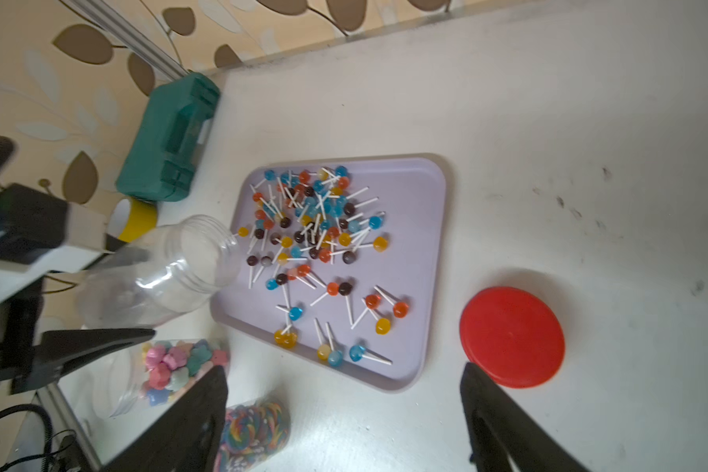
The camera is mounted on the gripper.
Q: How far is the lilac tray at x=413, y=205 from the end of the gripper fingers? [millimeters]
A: 218mm.
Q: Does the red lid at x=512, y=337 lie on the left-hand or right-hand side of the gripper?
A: Right.
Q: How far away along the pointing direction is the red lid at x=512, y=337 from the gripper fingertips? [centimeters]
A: 7.8cm.
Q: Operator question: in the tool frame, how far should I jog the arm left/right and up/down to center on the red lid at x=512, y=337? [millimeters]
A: 126mm right and 62mm down.
